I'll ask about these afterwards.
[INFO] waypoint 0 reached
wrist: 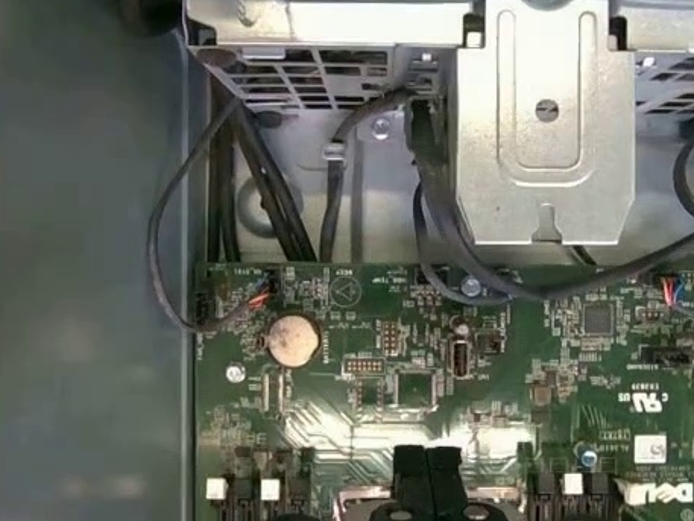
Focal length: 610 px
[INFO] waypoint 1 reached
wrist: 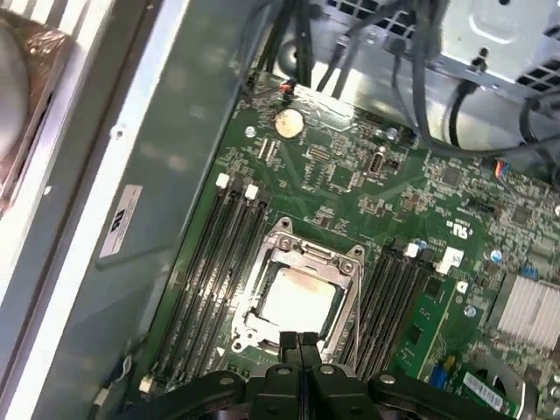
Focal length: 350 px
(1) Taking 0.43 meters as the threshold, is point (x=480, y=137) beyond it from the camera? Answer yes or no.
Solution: No.
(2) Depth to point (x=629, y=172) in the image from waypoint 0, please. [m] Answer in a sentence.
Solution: Seen from the camera, point (x=629, y=172) in the image from waypoint 0 lies at a depth of 0.155 meters.
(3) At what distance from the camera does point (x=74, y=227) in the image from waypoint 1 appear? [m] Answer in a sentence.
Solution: In camera coordinates, point (x=74, y=227) in the image from waypoint 1 has a depth of 0.098 meters.
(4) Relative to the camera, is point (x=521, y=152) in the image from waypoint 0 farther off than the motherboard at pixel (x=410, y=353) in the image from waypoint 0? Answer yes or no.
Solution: No.
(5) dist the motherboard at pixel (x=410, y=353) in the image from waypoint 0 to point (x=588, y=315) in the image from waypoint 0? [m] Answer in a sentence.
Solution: Measured in 3D, the distance from the motherboard at pixel (x=410, y=353) in the image from waypoint 0 to point (x=588, y=315) in the image from waypoint 0 is 0.073 meters.
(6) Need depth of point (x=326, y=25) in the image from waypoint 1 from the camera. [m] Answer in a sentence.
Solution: The camera is separated from point (x=326, y=25) in the image from waypoint 1 by 0.262 meters.
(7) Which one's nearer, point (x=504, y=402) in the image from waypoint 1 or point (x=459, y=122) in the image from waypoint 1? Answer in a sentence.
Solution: Looking at point (x=504, y=402) in the image from waypoint 1 and point (x=459, y=122) in the image from waypoint 1, what sits nearer the lens is point (x=504, y=402) in the image from waypoint 1.
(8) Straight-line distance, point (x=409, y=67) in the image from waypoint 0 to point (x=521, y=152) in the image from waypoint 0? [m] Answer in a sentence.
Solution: The actual distance between point (x=409, y=67) in the image from waypoint 0 and point (x=521, y=152) in the image from waypoint 0 is close to 0.047 meters.
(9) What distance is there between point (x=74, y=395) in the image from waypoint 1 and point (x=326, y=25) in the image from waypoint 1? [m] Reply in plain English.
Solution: Straight-line distance, point (x=74, y=395) in the image from waypoint 1 to point (x=326, y=25) in the image from waypoint 1: 0.283 meters.
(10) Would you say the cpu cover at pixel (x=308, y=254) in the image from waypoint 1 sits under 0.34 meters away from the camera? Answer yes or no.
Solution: Yes.
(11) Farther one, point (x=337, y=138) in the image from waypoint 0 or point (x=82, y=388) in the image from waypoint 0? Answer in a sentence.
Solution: For point (x=337, y=138) in the image from waypoint 0 versus point (x=82, y=388) in the image from waypoint 0, the deeper object is point (x=337, y=138) in the image from waypoint 0.
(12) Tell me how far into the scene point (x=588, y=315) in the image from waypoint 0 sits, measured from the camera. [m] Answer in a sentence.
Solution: Looking through the camera, point (x=588, y=315) in the image from waypoint 0 is about 0.238 meters away.
